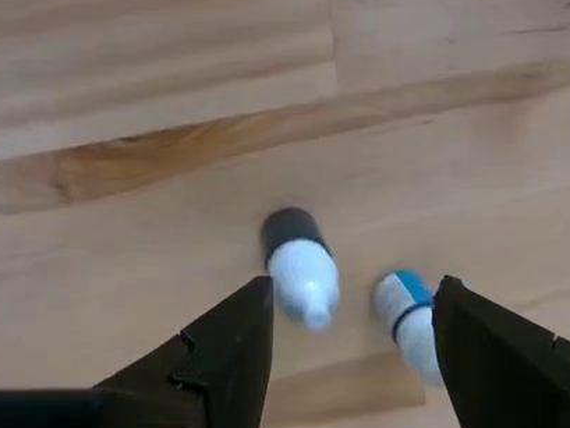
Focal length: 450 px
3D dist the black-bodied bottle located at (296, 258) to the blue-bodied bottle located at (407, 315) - 0.04 meters.
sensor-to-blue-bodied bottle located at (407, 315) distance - 0.13 meters.
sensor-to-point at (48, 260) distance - 0.14 meters.
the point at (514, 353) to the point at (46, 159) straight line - 0.12 meters.
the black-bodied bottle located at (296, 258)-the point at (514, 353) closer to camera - The point at (514, 353).
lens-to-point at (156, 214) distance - 0.14 meters.
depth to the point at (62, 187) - 0.13 meters.
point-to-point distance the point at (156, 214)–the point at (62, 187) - 0.03 meters.
